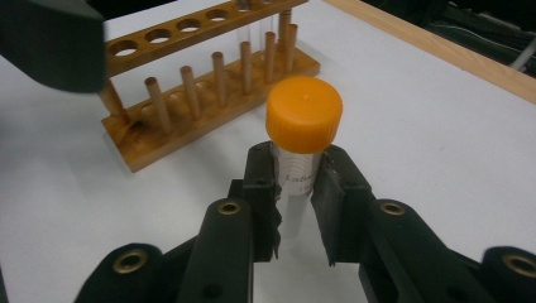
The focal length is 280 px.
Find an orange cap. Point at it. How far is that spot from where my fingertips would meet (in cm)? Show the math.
Where the fingertips would meet: at (289, 167), depth ≈ 11.2 cm
Orange cap: at (304, 104), depth ≈ 5.9 cm
Forward = object depth − fingertip depth = 5.9 − 11.2 = -5.3 cm
Right of the fingertips ≈ -0.1 cm
Down from the fingertips ≈ -1.7 cm
Straight-line distance = √(forward² + right² + down²) = √((-5.3)² + (-0.1)² + (-1.7)²) = 5.6 cm
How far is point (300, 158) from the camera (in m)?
0.076
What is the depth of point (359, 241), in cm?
7.8
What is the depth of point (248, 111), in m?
0.298
